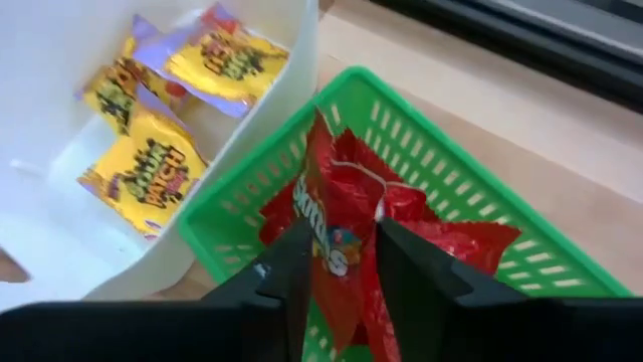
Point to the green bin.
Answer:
(422,191)

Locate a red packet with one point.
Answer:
(337, 226)

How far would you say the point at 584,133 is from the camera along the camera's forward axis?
0.193 meters

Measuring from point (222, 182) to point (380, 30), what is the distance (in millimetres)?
161

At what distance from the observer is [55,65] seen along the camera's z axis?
18.9 cm

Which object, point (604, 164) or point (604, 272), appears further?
point (604, 164)

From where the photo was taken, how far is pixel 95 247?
0.656 feet

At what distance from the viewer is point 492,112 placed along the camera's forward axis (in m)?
0.204

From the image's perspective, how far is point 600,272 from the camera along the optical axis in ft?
0.400

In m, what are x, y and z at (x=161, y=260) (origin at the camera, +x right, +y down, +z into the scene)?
(-0.074, 0.038, 0.152)

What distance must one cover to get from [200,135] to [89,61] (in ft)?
0.299

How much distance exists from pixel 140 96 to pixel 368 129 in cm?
13.4

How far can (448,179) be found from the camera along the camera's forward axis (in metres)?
0.153

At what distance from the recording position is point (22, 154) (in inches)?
7.79

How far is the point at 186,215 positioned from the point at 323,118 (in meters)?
0.073

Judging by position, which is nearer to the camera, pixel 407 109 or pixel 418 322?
pixel 418 322

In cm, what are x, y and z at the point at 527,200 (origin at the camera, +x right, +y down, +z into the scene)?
(12.0, 1.2, 18.6)

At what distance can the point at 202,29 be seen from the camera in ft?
0.684
